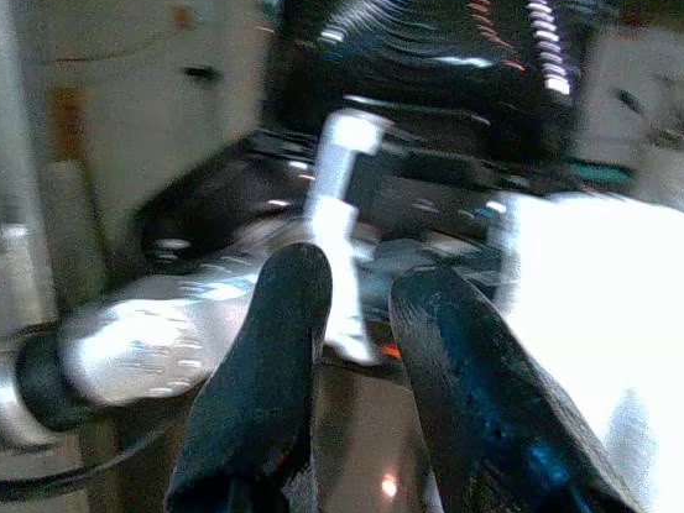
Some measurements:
How far off is point (490, 5) from whoever took this picture in millimeters? Digits only. 638
Find the depth of point (389, 30). In millimeters, please. Digits only. 659
Which has more distance from the camera: point (553, 14) or point (270, 284)? point (553, 14)
Point (223, 309): more than 190 millimetres from the lens or not? Yes.
Please tell me the depth of point (168, 372) as seen from the camera. In millimeters, please. Digits only. 252
If I'm looking through this camera, how far away is point (157, 387) in millimeters? Digits only. 255
